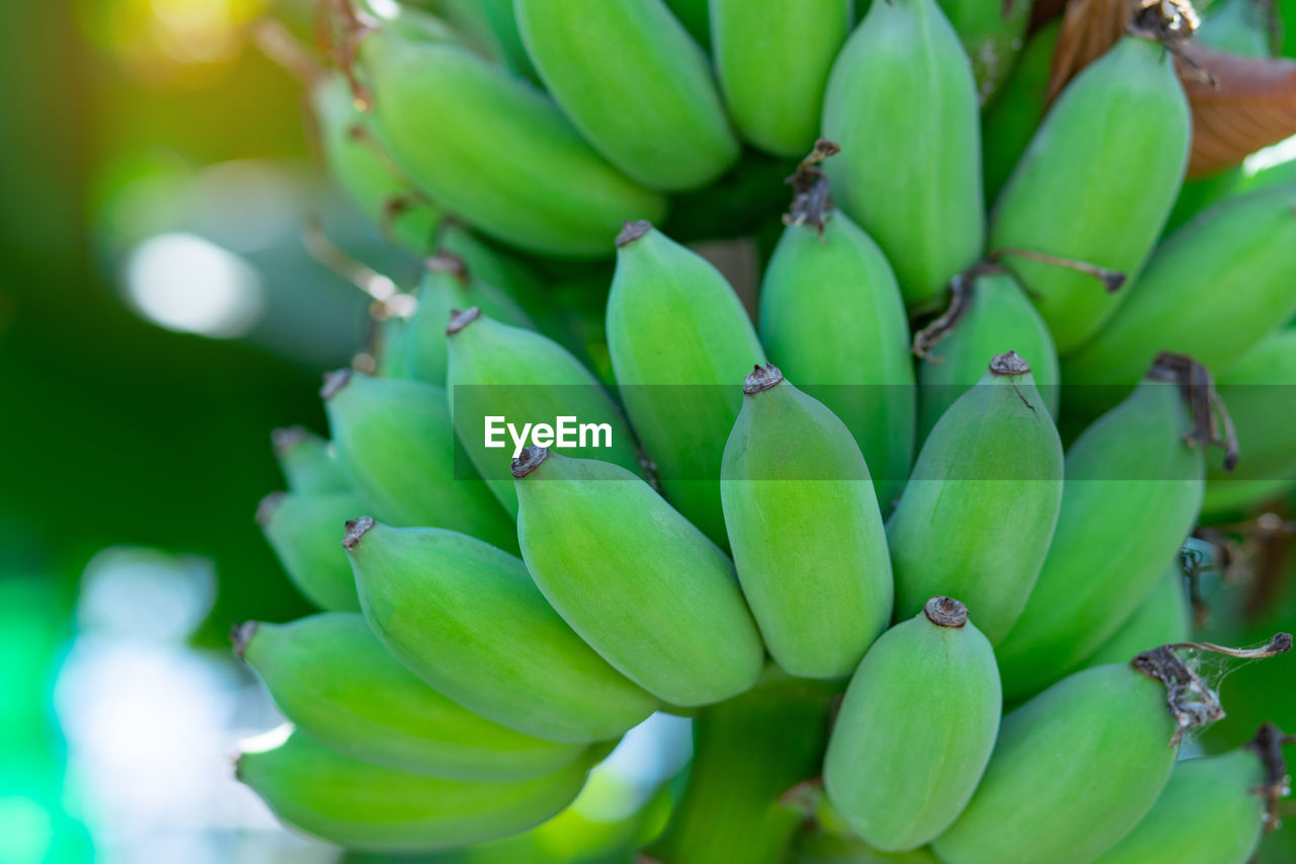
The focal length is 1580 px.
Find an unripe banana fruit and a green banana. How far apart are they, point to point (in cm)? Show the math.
Unripe banana fruit: pixel (396, 799), depth: about 42.6 cm
Green banana: pixel (842, 328), depth: about 40.3 cm
Offset in the image plane: about 17.2 cm
Depth offset = 42.6 - 40.3 = 2.3 cm
Distance = sqrt(offset in the image plane^2 + depth offset^2) = sqrt(17.2^2 + 2.3^2) = 17.4 cm
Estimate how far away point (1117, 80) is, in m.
0.41
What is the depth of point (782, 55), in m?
0.42
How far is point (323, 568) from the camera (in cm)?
45.0
